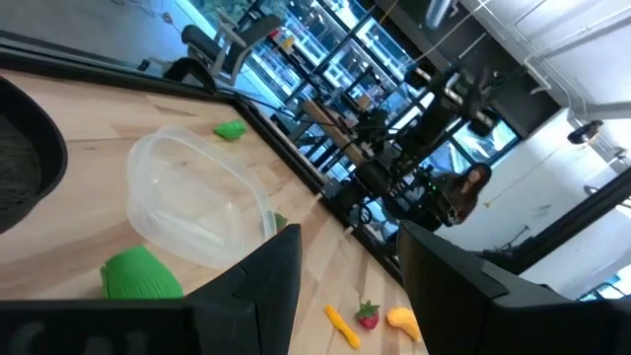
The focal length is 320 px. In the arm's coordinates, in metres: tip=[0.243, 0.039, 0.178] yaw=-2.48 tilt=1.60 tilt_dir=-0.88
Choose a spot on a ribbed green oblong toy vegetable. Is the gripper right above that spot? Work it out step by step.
Ribbed green oblong toy vegetable: at (136, 277)
Spot straight below the gripper: below the image
Gap right in the image: about -0.038 m
Gap up in the image: about 0.086 m
Image right, in the arm's axes = (cos(yaw), sin(yaw)) = (cos(-2.48), sin(-2.48)) = (-0.789, -0.614)
Image up, in the arm's axes = (-sin(yaw), cos(yaw)) = (0.614, -0.789)
Move = gap right * image right + gap up * image up = -0.038 * (-0.789, -0.614) + 0.086 * (0.614, -0.789) = (0.083, -0.045) m
New position = tip + move = (0.243, 0.039) + (0.083, -0.045) = (0.326, -0.006) m
Distance to move = sqrt(0.083^2 + (-0.045)^2) = 0.094 m
Lined up (within 0.02 m)? 0.094 >= 0.02, so no
